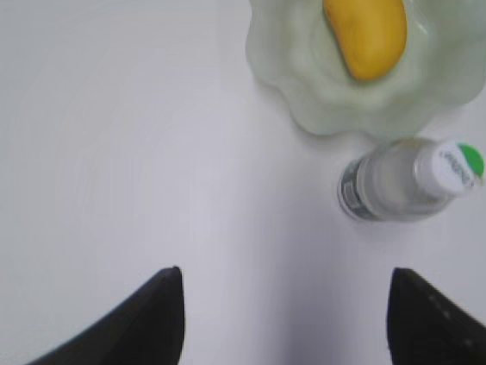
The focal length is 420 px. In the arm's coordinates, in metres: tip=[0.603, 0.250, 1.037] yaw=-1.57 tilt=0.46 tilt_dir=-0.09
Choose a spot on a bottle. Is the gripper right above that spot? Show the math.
Bottle: at (405, 182)
Spot straight below the gripper: (265, 250)
Offset right in the image ~ 0.079 m
Offset up in the image ~ 0.050 m
Image right, in the arm's axes = (cos(yaw), sin(yaw)) = (cos(-1.57), sin(-1.57)) = (0.001, -1.000)
Image up, in the arm's axes = (-sin(yaw), cos(yaw)) = (1.000, 0.001)
Move = offset right * image right + offset up * image up = 0.079 * (0.001, -1.000) + 0.050 * (1.000, 0.001) = (0.050, -0.079) m
New position = tip + move = (0.603, 0.250) + (0.050, -0.079) = (0.653, 0.171) m
Length of the move = sqrt(0.050**2 + (-0.079)**2) = 0.093 m
Lined up (within 0.02 m)? 0.093 >= 0.02, so no
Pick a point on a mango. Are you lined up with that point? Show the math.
Mango: at (368, 22)
Spot straight below the gripper: (265, 250)
Offset right in the image ~ 0.078 m
Offset up in the image ~ 0.186 m
Image right, in the arm's axes = (cos(yaw), sin(yaw)) = (cos(-1.57), sin(-1.57)) = (0.001, -1.000)
Image up, in the arm's axes = (-sin(yaw), cos(yaw)) = (1.000, 0.001)
Move = offset right * image right + offset up * image up = 0.078 * (0.001, -1.000) + 0.186 * (1.000, 0.001) = (0.186, -0.078) m
New position = tip + move = (0.603, 0.250) + (0.186, -0.078) = (0.789, 0.172) m
Length of the move = sqrt(0.186**2 + (-0.078)**2) = 0.202 m
Lined up (within 0.02 m)? 0.202 >= 0.02, so no
